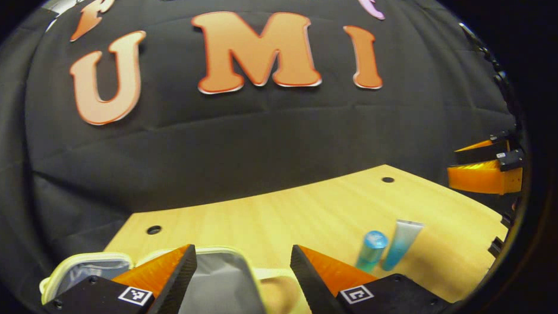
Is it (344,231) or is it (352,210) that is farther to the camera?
(352,210)

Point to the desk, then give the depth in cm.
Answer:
(279, 210), 57.5 cm

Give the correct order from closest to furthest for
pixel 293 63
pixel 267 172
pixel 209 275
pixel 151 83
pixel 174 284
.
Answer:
pixel 174 284 → pixel 209 275 → pixel 151 83 → pixel 293 63 → pixel 267 172

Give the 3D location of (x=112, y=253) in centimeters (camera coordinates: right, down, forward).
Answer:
(-34.9, 24.0, 23.8)

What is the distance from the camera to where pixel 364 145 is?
0.745 meters

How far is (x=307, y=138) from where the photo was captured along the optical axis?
0.657 metres

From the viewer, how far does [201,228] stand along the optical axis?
49.3cm

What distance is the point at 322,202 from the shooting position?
0.601 m

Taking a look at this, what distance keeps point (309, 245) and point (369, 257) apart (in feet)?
0.638

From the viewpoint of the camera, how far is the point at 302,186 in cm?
72.3

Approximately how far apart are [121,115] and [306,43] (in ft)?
2.141

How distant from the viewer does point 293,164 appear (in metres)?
0.677

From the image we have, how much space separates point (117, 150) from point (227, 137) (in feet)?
1.257

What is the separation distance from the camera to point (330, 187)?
69.6cm

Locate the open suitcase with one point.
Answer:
(218, 312)

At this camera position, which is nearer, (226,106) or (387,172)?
(226,106)

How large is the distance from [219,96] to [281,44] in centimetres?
27.9

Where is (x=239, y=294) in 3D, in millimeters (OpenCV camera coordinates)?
(-54, 274, 246)

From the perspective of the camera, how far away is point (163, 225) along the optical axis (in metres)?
0.497
